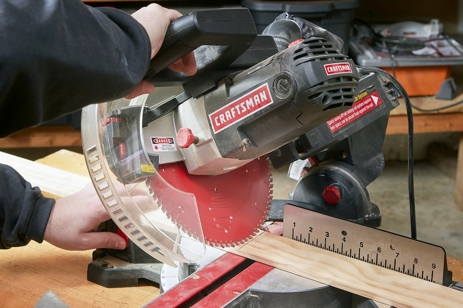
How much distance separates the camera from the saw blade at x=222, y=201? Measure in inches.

40.1 inches

